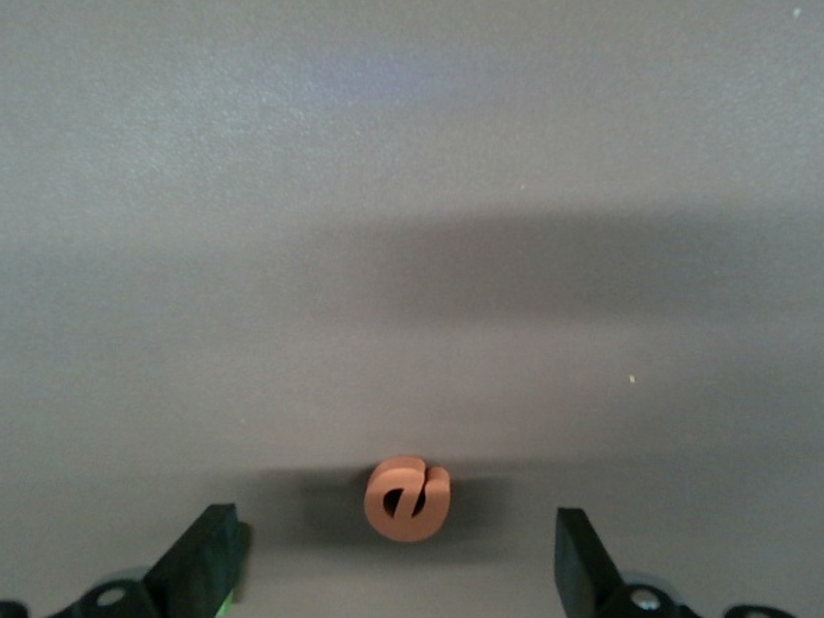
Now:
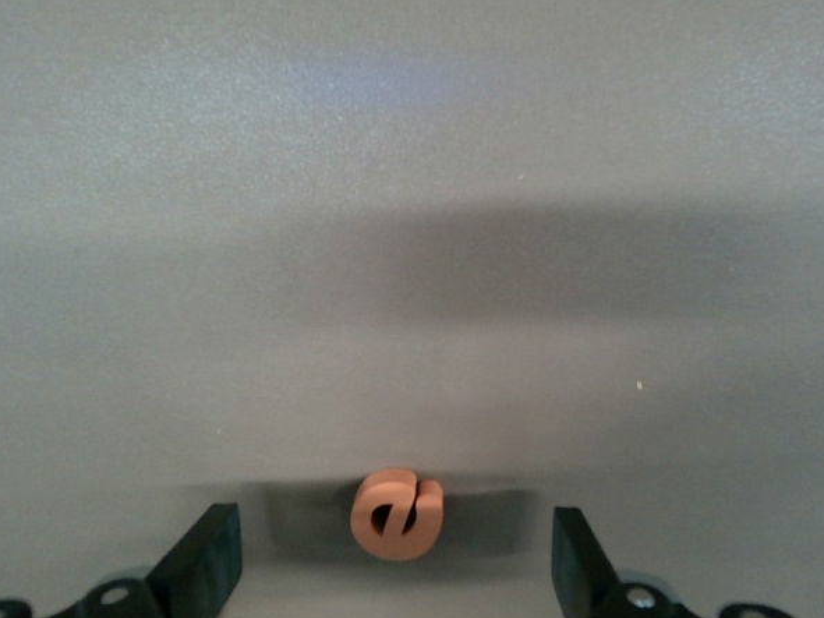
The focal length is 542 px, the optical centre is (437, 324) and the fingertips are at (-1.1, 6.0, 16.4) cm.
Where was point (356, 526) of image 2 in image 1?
[369, 509]
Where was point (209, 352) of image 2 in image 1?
[235, 347]
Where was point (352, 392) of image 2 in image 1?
[366, 385]
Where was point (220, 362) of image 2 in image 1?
[245, 356]
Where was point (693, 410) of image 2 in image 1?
[682, 403]
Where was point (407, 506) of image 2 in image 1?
[416, 491]
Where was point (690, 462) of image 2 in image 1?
[679, 451]
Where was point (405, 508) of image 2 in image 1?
[414, 492]
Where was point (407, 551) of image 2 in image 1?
[417, 532]
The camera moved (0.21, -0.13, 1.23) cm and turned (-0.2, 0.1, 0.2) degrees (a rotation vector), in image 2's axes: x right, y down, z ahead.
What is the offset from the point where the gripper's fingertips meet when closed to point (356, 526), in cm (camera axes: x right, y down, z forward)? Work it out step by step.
Match in image 1: (369, 509)
Lens distortion: small
With the camera's turn undone = (369, 509) rotated by (0.2, -0.1, -0.2) degrees = (369, 507)
Parallax in y = 507 - 526 = -19 px
Pixels from centre = 507 - 324 = 183 px
Depth = (focal length * move down - pixels from centre * move ahead) / parallax = (542 * (-0.13) - 183 * 1.23) / (-19) = (-70.46 - 225.09) / (-19) = -295.55 / (-19) = 15.6 cm
Right of the camera = (x - centre x) * depth / focal length = (356 - 437) * 15.6 / 542 = -2.3 cm
Down from the camera = (y - centre y) * depth / focal length = (526 - 324) * 15.6 / 542 = 5.8 cm
From the fingertips = (right, down, depth) - fingertips = (-2.3, 5.8, 15.6) - (-1.1, 6.0, 16.4) = (-1.2, -0.2, -0.8) cm
Is that point where the fingertips would close? yes
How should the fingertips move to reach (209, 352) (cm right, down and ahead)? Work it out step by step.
Match in image 1: (235, 347)
Lens distortion: small
With the camera's turn undone = (235, 347) rotated by (0.2, -0.1, -0.2) degrees = (234, 346)
Parallax in x = 234 - 209 = 25 px
Pixels from centre = 234 - 437 = -203 px
Depth = (focal length * move right - pixels from centre * move ahead) / parallax = (542 * 0.21 - (-203) * 1.23) / 25 = (113.82 - (-249.69)) / 25 = 363.51 / 25 = 14.5 cm
Right of the camera = (x - centre x) * depth / focal length = (209 - 437) * 14.5 / 542 = -6.1 cm
Down from the camera = (y - centre y) * depth / focal length = (352 - 324) * 14.5 / 542 = 0.7 cm
From the fingertips = (right, down, depth) - fingertips = (-6.1, 0.7, 14.5) - (-1.1, 6.0, 16.4) = (-5.0, -5.3, -1.9) cm
Is that point where the fingertips would close? no
